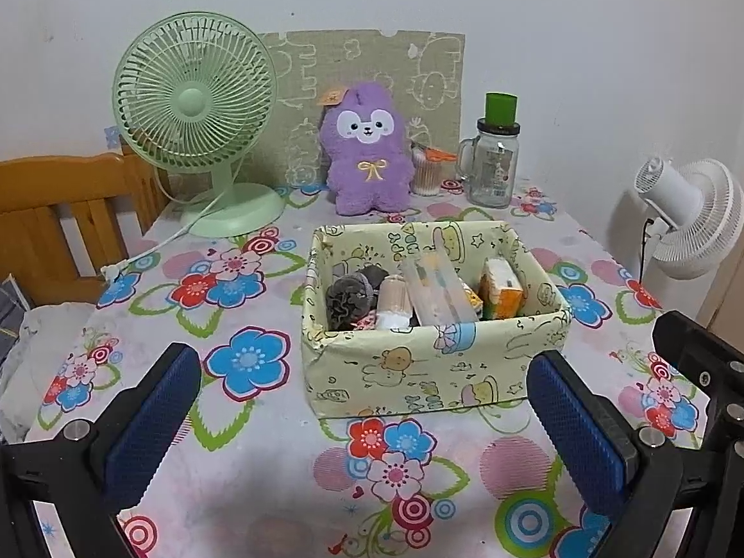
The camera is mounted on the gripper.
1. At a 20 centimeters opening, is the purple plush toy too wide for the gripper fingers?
Nope.
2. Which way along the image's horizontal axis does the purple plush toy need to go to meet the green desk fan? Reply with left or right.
left
